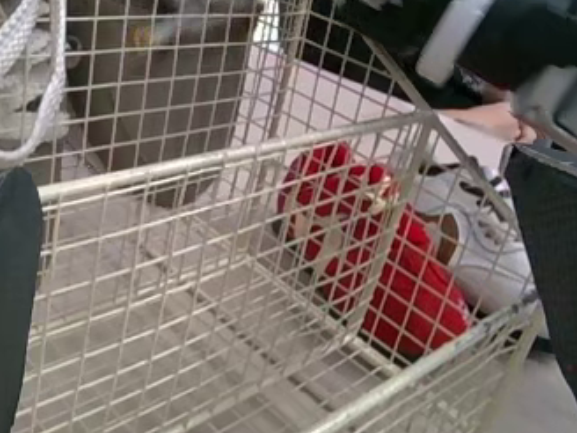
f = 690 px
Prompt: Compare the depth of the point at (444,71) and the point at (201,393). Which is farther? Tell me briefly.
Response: I think the point at (201,393).

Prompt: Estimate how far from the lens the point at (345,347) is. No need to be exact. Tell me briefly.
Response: Roughly 367 millimeters.

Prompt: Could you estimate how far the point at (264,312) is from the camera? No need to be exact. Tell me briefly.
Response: Roughly 368 millimeters from the viewpoint.

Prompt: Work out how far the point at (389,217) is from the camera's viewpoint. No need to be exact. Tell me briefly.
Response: That's 369 millimeters.

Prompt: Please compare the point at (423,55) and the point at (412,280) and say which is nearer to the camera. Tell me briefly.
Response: The point at (423,55) is closer.

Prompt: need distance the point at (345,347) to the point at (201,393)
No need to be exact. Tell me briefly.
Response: 88 millimeters

